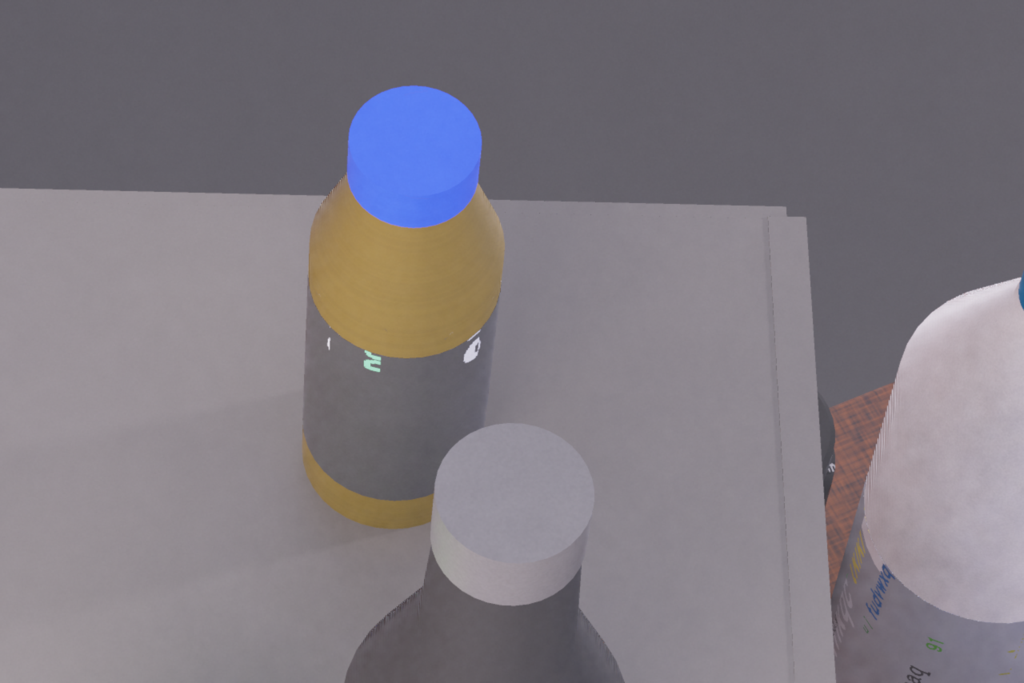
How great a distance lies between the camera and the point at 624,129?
7.675 ft

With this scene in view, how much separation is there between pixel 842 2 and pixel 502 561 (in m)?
1.716

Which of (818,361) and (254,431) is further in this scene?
(818,361)

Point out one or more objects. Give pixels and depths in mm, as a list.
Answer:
- bottle [399,309]: 892 mm

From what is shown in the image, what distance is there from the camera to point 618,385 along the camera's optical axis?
1005mm

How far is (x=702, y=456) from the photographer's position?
39.20 inches

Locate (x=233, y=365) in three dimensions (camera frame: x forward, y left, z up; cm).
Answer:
(100.1, 7.2, -0.6)

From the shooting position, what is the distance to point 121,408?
99.2cm

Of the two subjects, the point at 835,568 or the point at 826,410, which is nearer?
the point at 826,410

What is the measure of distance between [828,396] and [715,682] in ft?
4.253

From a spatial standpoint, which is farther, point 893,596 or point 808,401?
point 893,596

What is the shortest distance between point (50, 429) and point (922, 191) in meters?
1.396

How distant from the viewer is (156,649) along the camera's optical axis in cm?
95.7

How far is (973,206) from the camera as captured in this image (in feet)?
7.632

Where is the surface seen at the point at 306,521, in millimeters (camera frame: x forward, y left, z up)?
(978, 52, -45)

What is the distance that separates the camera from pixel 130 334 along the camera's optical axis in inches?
39.51

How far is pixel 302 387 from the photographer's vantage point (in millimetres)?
999

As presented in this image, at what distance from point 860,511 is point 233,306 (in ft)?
1.292
